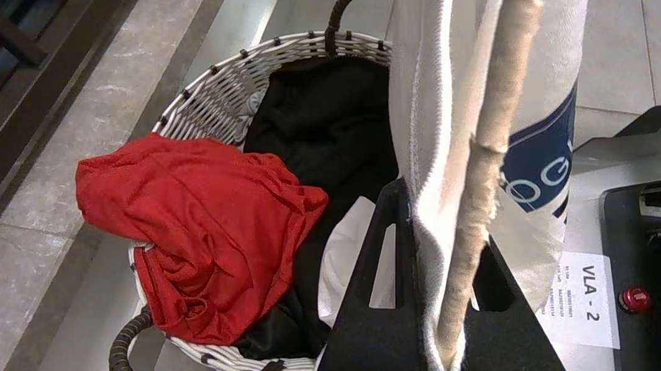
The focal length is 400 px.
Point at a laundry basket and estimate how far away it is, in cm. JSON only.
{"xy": [220, 97], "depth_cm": 47.4}
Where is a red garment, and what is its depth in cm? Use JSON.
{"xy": [202, 226], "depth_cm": 34.3}
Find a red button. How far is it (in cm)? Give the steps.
Position in the image: (634, 299)
Opposite edges: (619, 302), (650, 298)
Span in pixels = sqrt((650 - 619)^2 + (302 - 298)^2) = 31 px
Real span: about 3.4 cm
Depth = focal length * real span / span in pixels = 400 * 3.4 / 31 = 43.9 cm
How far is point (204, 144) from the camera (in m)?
0.391
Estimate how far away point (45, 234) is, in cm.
43.2
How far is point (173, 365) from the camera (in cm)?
63.7
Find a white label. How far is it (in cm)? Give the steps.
Position in the image: (582, 300)
Opposite edges: (576, 344), (587, 253)
Span in pixels = sqrt((587 - 576)^2 + (344 - 253)^2) = 92 px
Real span: about 10.4 cm
Depth = focal length * real span / span in pixels = 400 * 10.4 / 92 = 45.2 cm
